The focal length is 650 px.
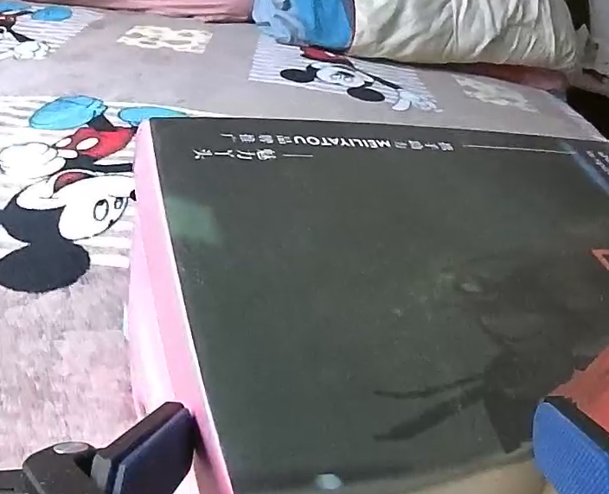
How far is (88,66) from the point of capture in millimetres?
840

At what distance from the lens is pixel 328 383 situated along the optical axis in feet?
0.477

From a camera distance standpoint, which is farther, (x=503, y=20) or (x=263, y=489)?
(x=503, y=20)

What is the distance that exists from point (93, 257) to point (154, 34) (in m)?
0.684

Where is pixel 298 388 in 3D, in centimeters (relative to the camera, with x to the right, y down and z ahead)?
(-0.2, 3.1, 14.2)

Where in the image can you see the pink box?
[151, 302]

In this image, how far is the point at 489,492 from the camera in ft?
0.427

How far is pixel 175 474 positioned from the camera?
123 mm

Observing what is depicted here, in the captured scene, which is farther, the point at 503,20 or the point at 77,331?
the point at 503,20

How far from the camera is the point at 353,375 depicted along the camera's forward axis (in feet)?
0.488

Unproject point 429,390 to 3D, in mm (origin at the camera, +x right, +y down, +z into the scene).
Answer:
(29, 34, 150)

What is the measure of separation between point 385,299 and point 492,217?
0.218 ft

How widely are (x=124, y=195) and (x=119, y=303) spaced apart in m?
0.152

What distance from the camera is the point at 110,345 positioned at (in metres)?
0.384

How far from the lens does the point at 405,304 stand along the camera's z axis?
17.2 centimetres

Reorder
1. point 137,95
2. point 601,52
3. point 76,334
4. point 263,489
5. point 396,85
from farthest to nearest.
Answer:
point 601,52 > point 396,85 > point 137,95 > point 76,334 > point 263,489

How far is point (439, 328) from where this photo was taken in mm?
167

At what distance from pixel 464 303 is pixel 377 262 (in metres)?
0.027
